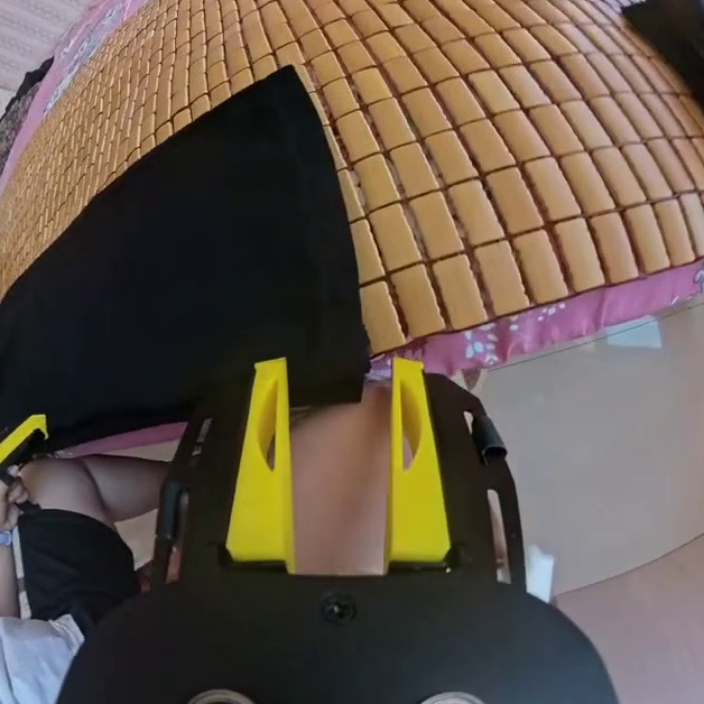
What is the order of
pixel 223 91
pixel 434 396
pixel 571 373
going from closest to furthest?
pixel 434 396, pixel 223 91, pixel 571 373

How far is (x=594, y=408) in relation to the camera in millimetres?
562

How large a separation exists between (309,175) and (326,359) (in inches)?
4.77

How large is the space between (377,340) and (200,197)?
0.18 meters

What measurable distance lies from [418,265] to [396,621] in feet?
0.54

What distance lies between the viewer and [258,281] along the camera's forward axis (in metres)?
0.20

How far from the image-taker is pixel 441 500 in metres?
0.07

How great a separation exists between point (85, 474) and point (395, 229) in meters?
0.70

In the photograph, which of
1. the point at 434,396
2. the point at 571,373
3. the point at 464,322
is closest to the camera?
the point at 434,396

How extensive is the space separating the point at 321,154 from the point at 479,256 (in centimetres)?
12.2

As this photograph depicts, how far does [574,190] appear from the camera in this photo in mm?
141

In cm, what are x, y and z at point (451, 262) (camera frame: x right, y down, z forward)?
(5.5, -4.9, 16.7)

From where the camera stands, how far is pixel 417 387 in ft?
0.32

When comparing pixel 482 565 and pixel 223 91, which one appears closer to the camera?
pixel 482 565

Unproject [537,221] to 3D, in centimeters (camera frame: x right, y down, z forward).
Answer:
(10.3, -7.2, 15.0)

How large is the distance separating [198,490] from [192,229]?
21.1cm

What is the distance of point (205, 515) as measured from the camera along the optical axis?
62 millimetres

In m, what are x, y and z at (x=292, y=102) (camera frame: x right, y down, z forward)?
(-0.043, -0.186, 0.191)

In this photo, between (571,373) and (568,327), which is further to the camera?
(571,373)

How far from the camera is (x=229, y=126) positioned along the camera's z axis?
20.7 centimetres

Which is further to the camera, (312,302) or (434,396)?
(312,302)

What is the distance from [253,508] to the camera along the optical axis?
6.4cm

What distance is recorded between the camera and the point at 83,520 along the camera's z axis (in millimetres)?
374
